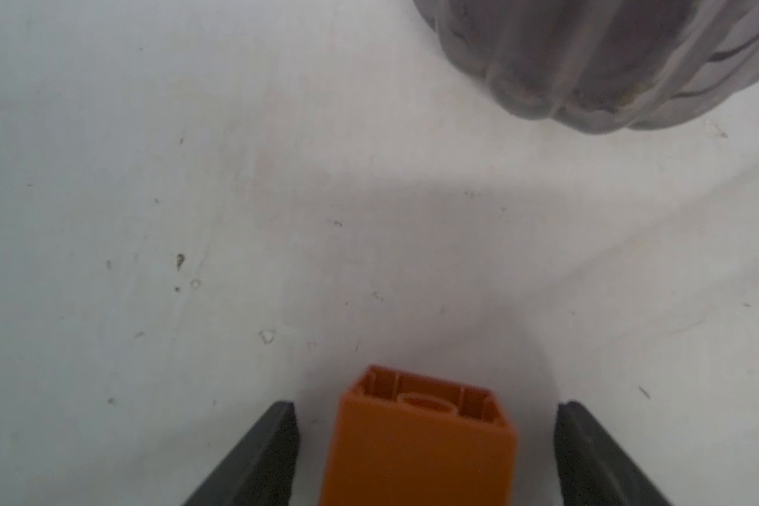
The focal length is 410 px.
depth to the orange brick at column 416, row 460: 7 cm
